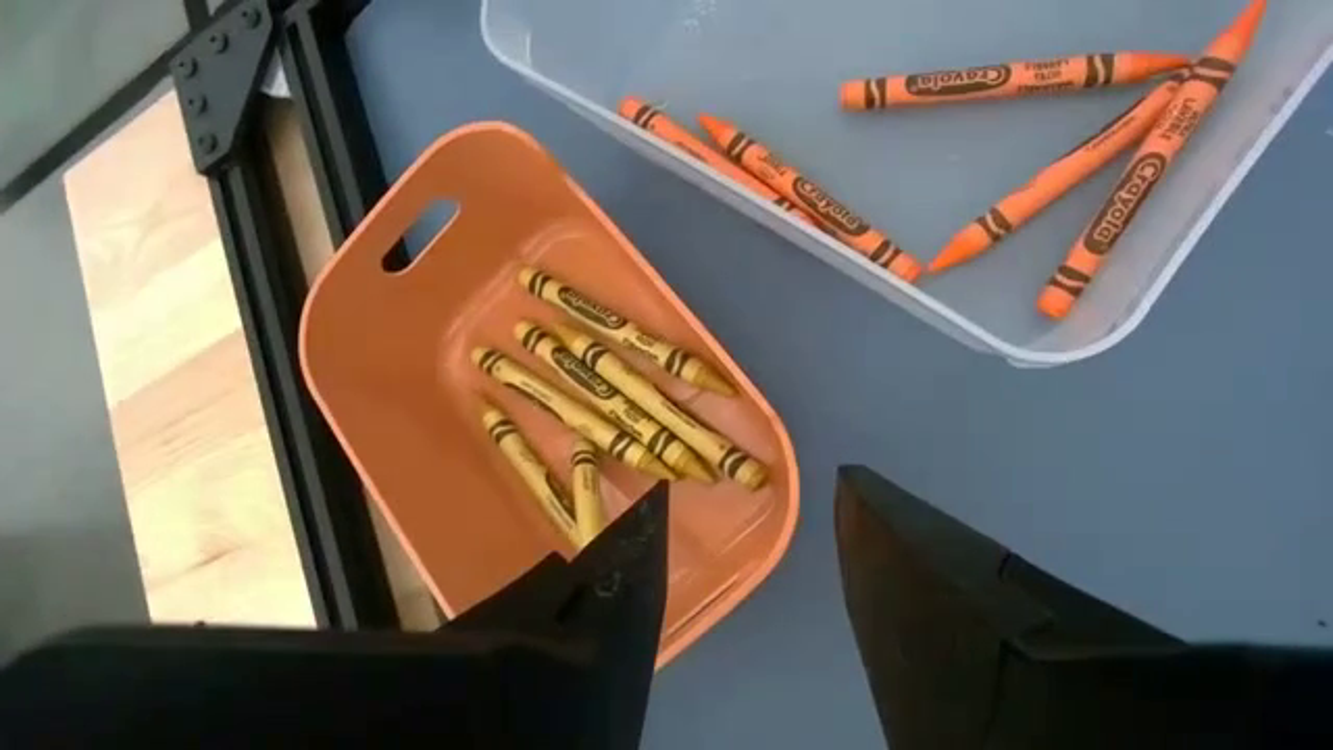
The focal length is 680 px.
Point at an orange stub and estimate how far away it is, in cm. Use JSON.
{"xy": [775, 178], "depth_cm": 21.7}
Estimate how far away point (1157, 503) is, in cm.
18.2
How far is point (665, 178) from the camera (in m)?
0.240
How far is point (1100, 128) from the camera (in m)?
0.192
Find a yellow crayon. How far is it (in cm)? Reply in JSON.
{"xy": [548, 288], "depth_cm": 23.6}
